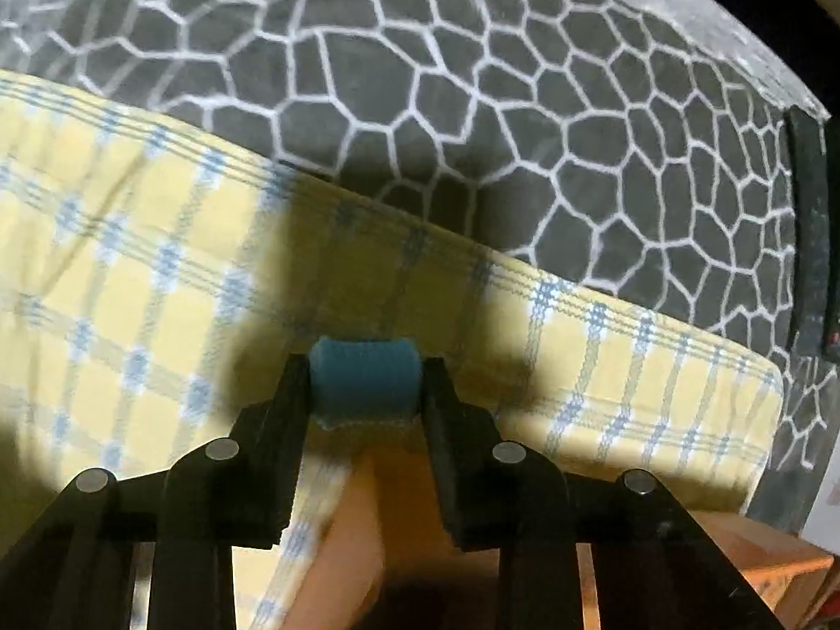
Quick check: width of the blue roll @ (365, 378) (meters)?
0.029 m

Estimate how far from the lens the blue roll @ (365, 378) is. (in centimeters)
11.0 cm

